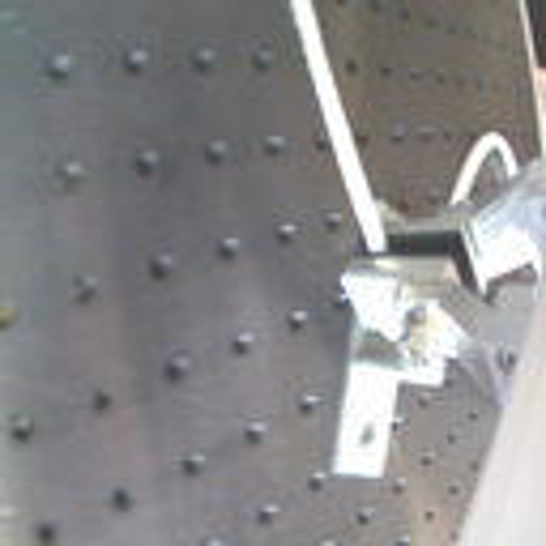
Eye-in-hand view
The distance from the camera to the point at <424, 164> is 217 mm.
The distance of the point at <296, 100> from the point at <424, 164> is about 83 mm.
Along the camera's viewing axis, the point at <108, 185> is 127 mm out.
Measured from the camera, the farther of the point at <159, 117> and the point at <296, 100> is the point at <296, 100>.
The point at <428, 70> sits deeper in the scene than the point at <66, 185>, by 103 mm.
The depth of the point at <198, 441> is 142 mm.
